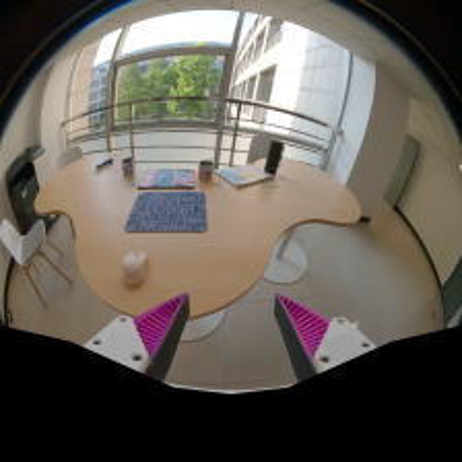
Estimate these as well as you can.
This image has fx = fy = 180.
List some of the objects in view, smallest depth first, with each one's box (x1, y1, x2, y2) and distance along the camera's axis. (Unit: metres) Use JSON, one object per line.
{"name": "white computer mouse", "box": [122, 252, 148, 285], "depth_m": 0.424}
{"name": "blue patterned mouse pad", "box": [126, 192, 206, 233], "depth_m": 0.648}
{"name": "dark mug", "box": [122, 157, 134, 177], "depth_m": 0.808}
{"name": "colorful book", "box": [138, 169, 196, 190], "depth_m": 0.831}
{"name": "colorful book", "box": [214, 165, 272, 188], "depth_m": 0.944}
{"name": "black cylindrical speaker", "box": [264, 140, 285, 173], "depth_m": 0.978}
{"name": "white chair", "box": [248, 134, 272, 163], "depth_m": 1.656}

